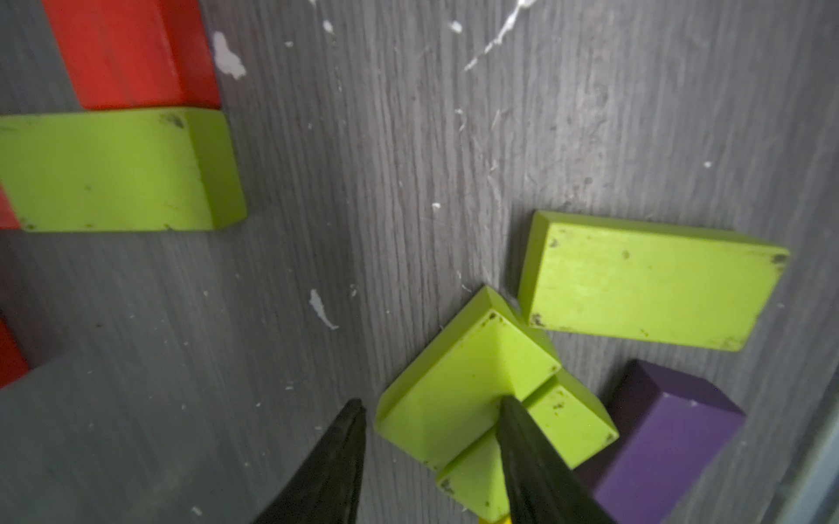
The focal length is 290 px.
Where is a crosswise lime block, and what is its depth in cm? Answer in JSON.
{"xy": [487, 359], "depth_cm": 8.9}
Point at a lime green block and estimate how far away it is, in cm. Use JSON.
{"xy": [132, 170], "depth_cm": 7.6}
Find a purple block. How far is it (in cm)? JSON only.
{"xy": [677, 419], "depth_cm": 9.2}
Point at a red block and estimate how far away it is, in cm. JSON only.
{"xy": [135, 51], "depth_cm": 6.8}
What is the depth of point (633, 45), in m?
0.074
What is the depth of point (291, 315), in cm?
10.6
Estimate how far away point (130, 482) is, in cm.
14.1
